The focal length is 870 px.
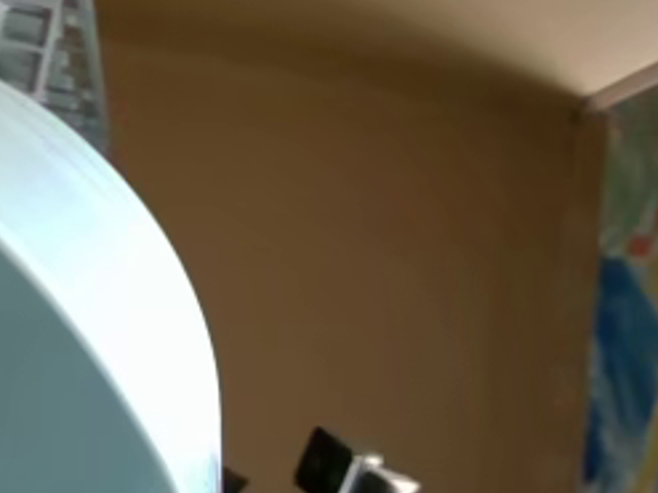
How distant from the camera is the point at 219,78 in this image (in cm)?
115.3

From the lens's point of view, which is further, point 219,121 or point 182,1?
point 219,121

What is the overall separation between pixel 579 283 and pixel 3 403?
1110 millimetres

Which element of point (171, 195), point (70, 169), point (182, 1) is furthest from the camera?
point (171, 195)

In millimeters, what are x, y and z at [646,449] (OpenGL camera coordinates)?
(875, -568, -2563)

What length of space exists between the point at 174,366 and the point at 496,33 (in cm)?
95.5

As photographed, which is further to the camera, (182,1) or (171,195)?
(171,195)

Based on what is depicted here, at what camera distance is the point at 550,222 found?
3.868 feet

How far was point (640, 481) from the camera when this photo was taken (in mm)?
2558

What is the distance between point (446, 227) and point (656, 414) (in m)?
1.661

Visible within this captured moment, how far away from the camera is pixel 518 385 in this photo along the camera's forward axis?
3.806ft

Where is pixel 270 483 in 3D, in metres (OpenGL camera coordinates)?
(-0.079, -0.305, -1.117)

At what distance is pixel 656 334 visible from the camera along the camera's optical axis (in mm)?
2602

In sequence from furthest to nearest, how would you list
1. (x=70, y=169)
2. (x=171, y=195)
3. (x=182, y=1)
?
(x=171, y=195), (x=182, y=1), (x=70, y=169)

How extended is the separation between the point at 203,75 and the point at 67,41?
43.6 cm

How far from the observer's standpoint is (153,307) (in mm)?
96

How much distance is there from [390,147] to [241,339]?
32.2 centimetres

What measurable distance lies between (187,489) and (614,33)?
0.976 meters

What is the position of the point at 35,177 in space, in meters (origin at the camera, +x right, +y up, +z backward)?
(-0.031, 0.007, -0.088)

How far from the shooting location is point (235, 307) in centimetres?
113.5

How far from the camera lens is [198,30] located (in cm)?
106.1

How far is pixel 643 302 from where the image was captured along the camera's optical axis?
8.629 feet

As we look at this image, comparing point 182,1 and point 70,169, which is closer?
point 70,169
